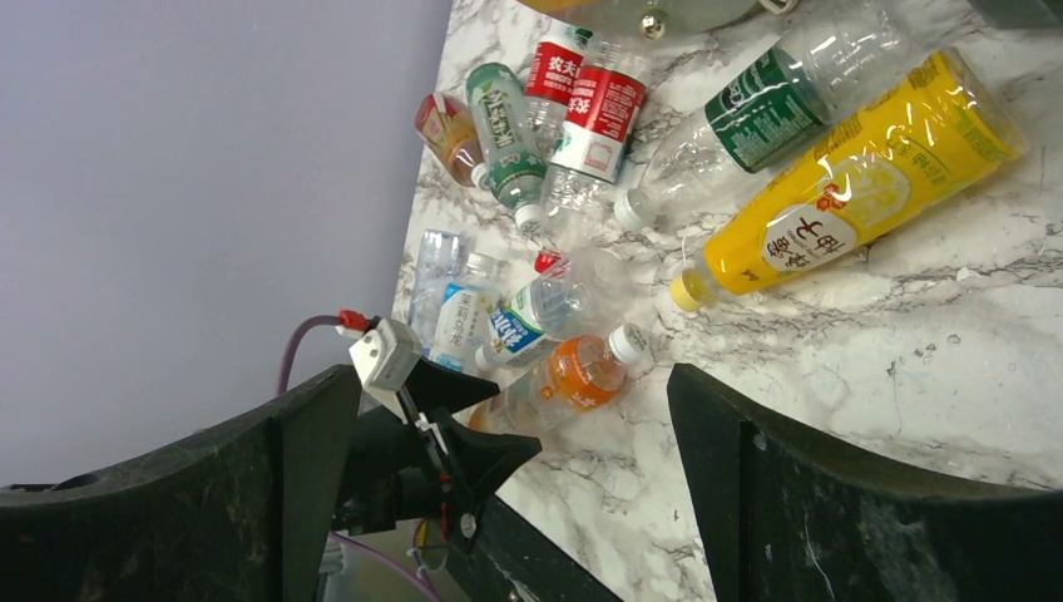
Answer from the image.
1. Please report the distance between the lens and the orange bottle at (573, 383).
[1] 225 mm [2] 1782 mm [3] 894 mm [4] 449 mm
[4]
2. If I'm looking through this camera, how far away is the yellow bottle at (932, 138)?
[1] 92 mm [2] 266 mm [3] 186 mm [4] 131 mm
[2]
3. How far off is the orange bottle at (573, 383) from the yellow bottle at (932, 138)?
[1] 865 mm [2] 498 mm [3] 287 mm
[3]
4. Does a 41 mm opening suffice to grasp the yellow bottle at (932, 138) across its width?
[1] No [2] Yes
[1]
